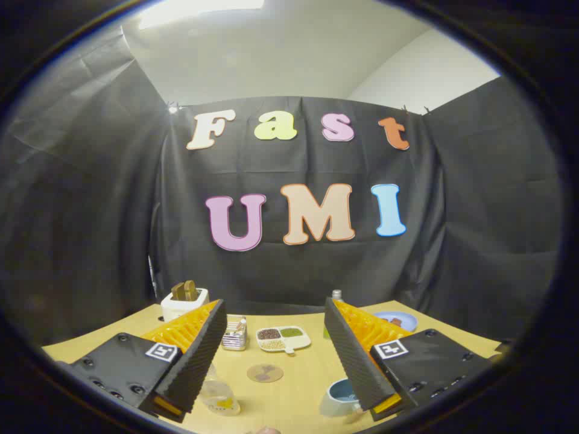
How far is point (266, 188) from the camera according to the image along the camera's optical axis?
0.95 m

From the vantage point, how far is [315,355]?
16.01 inches

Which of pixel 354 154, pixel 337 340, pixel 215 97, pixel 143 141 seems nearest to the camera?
pixel 337 340

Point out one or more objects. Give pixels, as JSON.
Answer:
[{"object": "wooden table", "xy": [286, 398]}]

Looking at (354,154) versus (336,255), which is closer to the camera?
(336,255)

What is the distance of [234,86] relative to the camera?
136.4 cm

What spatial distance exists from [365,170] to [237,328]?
1.03 meters

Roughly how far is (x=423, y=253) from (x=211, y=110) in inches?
63.87

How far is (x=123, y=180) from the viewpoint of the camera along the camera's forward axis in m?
0.64

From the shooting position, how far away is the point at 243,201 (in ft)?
3.07

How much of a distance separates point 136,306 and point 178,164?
869 mm

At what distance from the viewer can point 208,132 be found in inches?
39.70

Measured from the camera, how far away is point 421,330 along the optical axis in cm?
42.7

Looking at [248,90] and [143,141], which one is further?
[248,90]

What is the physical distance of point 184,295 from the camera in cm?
50.7

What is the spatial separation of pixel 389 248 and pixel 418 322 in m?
0.49

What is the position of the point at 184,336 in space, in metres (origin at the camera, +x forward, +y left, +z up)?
(0.078, 0.057, -0.075)

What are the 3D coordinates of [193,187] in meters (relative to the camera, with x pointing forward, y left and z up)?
(0.936, 0.499, 0.180)
